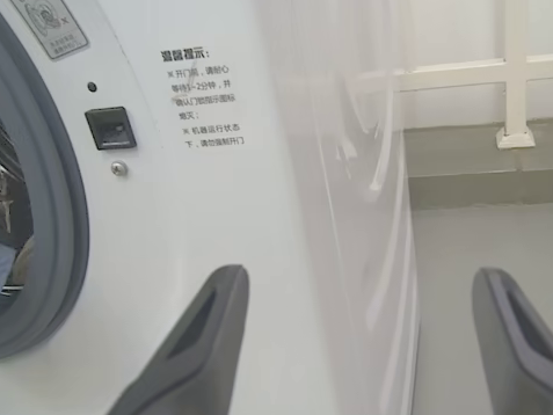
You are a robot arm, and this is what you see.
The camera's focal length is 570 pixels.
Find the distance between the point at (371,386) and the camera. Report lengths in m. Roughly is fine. 0.42 m
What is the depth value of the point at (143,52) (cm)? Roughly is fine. 26 cm
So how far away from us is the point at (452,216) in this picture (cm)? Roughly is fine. 108 cm
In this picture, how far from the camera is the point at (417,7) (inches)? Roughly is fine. 43 in
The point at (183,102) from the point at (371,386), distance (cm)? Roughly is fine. 27 cm
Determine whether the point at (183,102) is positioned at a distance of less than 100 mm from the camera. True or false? false
